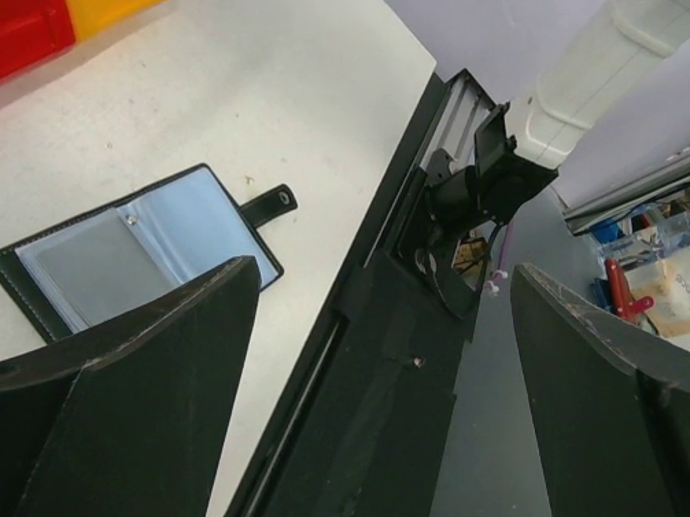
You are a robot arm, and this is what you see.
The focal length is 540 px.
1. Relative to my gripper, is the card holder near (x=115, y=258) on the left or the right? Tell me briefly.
With respect to the fingers, the card holder near (x=115, y=258) is located on the left.
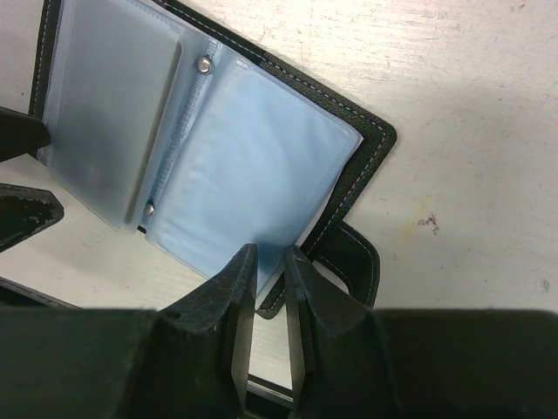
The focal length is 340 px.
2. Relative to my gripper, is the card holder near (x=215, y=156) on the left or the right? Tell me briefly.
With respect to the fingers, the card holder near (x=215, y=156) is located on the left.
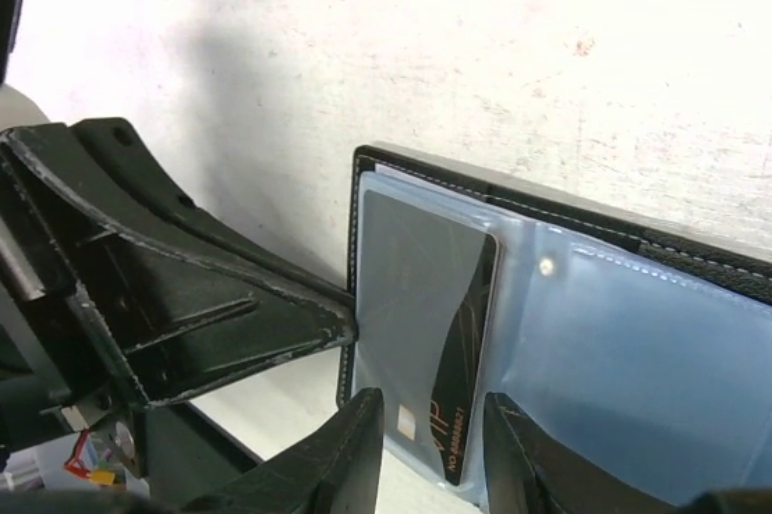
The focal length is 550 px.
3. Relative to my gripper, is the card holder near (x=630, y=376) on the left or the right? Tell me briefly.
With respect to the fingers, the card holder near (x=630, y=376) is located on the right.
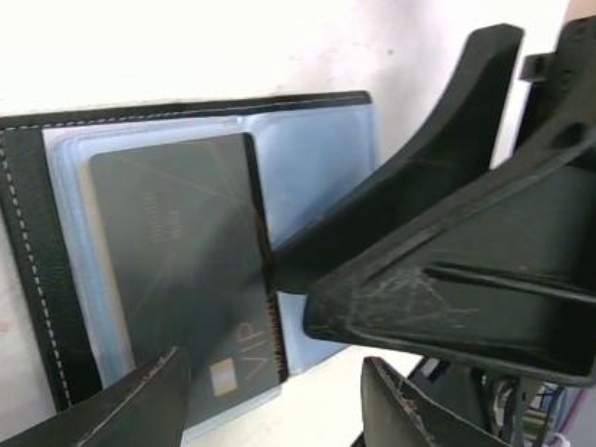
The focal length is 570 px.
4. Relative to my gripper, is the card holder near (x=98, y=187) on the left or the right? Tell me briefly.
With respect to the fingers, the card holder near (x=98, y=187) is located on the left.
